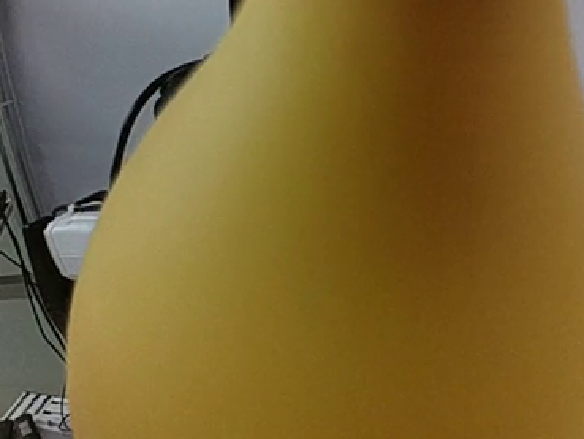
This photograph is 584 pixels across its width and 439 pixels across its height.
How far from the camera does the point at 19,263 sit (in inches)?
30.21

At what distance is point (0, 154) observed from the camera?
0.68 metres

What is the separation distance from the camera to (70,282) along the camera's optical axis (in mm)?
468

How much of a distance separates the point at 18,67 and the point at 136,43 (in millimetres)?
194

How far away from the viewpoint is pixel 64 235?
0.44 meters

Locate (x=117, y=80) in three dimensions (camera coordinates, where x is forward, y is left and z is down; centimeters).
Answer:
(61.3, 21.0, -16.0)

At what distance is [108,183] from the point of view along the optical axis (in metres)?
0.68

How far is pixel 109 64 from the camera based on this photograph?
1.991 feet

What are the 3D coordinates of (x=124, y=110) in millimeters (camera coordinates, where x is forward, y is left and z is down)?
(628, 204, -127)

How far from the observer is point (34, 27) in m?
0.61

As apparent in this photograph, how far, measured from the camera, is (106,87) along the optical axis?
0.62 metres

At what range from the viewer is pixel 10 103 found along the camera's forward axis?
66.0 centimetres

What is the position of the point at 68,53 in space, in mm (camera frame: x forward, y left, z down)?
(616, 281, -197)
